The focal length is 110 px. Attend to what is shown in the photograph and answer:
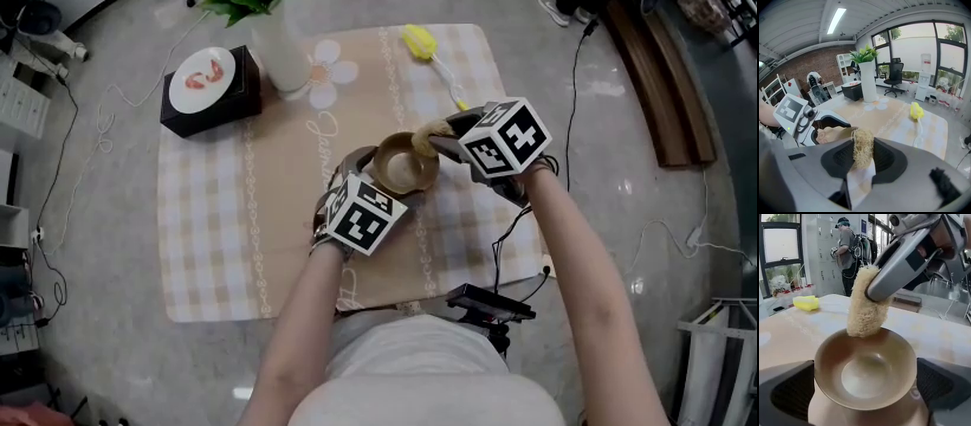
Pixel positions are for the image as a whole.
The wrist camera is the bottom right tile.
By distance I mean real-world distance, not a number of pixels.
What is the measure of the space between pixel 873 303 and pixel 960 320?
2.56m

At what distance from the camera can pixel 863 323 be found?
0.453 ft

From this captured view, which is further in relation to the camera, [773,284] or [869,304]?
[773,284]

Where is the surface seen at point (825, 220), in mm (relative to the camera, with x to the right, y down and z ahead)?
(-817, -1972, 1531)

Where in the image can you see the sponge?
[867, 303]

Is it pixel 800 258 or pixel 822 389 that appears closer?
pixel 822 389

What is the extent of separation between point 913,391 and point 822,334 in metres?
0.20

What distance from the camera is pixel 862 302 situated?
0.429ft

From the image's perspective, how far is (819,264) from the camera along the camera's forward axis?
1862mm

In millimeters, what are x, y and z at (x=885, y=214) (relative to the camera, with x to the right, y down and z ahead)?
(1096, -5678, 4092)

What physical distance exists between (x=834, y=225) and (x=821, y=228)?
0.36 m

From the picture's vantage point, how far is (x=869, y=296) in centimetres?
12.2

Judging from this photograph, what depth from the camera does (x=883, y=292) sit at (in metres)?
0.12

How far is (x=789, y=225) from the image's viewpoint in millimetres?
1516

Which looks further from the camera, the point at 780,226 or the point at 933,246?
the point at 780,226

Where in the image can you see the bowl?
(866, 370)

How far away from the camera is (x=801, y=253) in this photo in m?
2.00

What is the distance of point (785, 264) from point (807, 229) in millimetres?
922

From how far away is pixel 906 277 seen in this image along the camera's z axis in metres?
0.11
